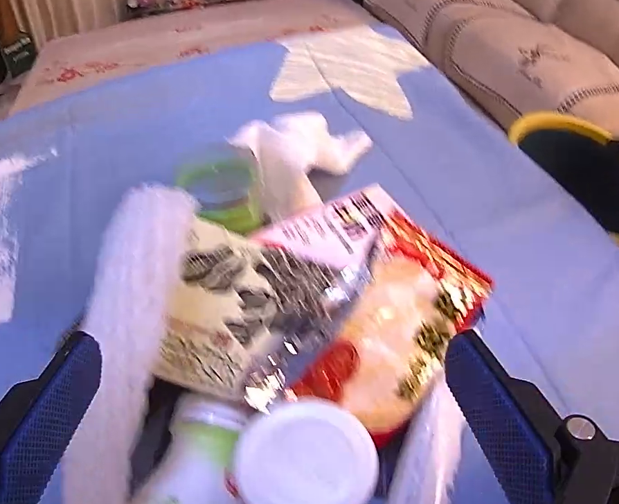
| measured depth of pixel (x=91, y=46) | 1842 mm |
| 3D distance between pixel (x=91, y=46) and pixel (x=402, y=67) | 2056 mm |
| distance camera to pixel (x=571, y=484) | 54 mm |
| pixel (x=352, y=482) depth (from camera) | 124 mm |
